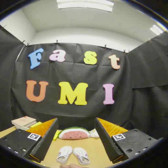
The distance from the camera to the watermelon-slice cushion at (74, 133) is 51.1 centimetres.
Seen from the camera, the spot at pixel (31, 40) lies at a depth of 98.9 centimetres.
Looking through the camera, the spot at pixel (135, 65) is about 93.2 centimetres away.
The spot at pixel (118, 77) is at a depth of 96.4 centimetres.
